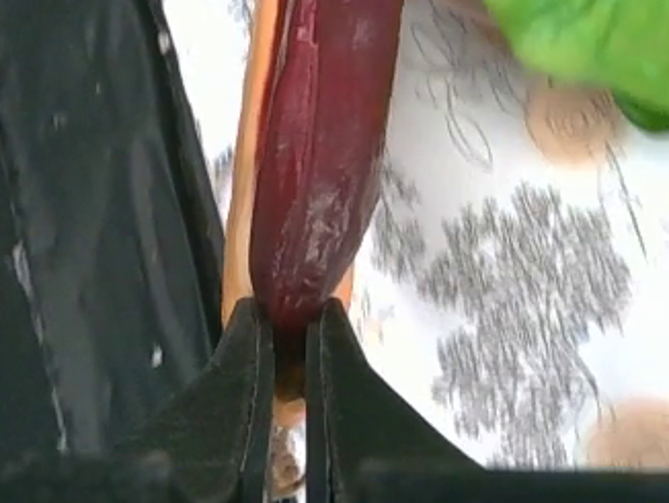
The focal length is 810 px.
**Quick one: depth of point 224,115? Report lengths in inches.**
10.3 inches.

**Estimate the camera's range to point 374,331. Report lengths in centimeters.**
25.4 centimeters.

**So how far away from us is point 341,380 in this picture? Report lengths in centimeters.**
10.2 centimeters.

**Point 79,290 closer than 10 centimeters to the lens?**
No.

